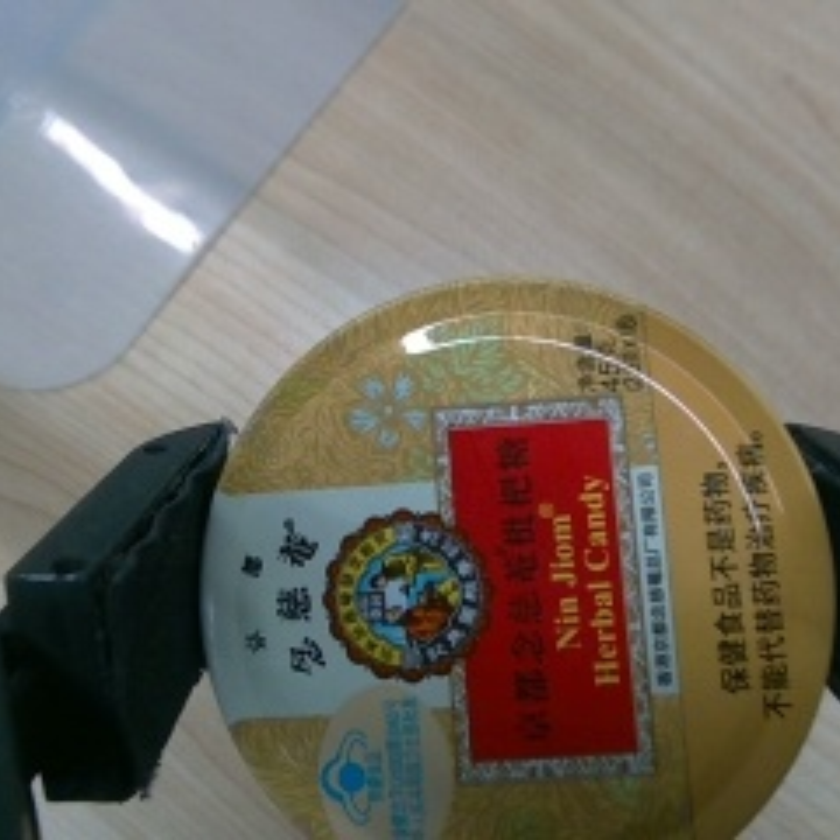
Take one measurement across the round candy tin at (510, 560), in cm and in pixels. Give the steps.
True size ~ 6.0 cm
Endpoints: (208, 560), (827, 560)
Apparent size = 827 - 208 = 619 px
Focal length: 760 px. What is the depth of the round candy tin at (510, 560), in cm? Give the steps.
Distance = focal length * true size / apparent size = 760 * 6.0 / 619 = 7.4 cm
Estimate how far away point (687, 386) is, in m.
0.074
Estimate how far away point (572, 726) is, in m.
0.071
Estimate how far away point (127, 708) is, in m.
0.066
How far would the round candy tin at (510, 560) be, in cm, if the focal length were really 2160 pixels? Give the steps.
Distance = focal length * true size / apparent size = 2160 * 6.0 / 619 = 20.9 cm
